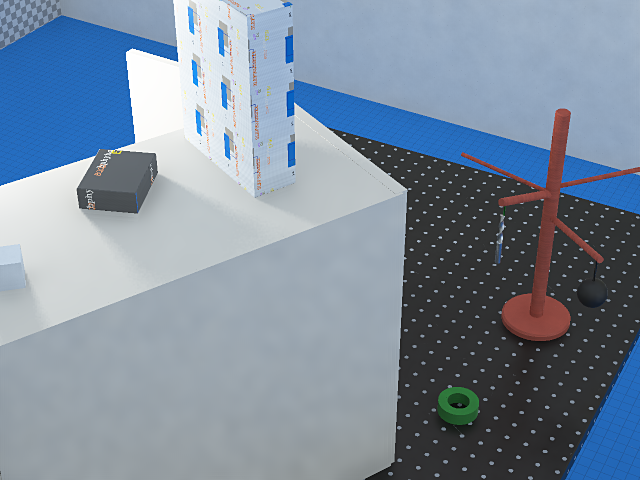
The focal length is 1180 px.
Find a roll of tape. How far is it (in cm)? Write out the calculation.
Position in the image: (456, 413)
Edges: (438, 406), (478, 406)
Apparent size = 478 − 438 = 40 px
Real size ≈ 5.7 cm
Depth = focal length × real size / apparent size = 1180 × 5.7 / 40 = 168.2 cm
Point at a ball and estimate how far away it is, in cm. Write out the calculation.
Position in the image: (592, 292)
Edges: (577, 293), (607, 293)
Apparent size = 607 − 577 = 30 px
Real size ≈ 4.1 cm
Depth = focal length × real size / apparent size = 1180 × 4.1 / 30 = 161.3 cm
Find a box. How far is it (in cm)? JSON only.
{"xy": [239, 87], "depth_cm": 128.1}
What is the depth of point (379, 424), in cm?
154.9
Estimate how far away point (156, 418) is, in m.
1.309
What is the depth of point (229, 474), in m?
1.428
